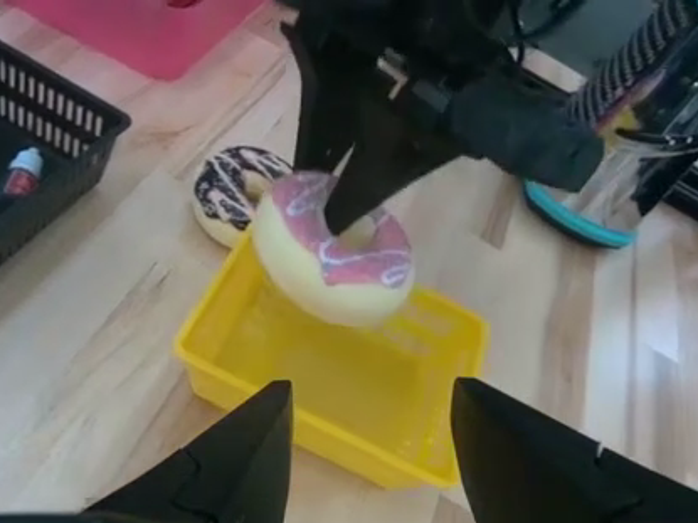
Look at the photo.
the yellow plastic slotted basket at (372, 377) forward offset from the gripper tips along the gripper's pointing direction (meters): 0.22
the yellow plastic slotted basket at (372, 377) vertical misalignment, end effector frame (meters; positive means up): -0.11
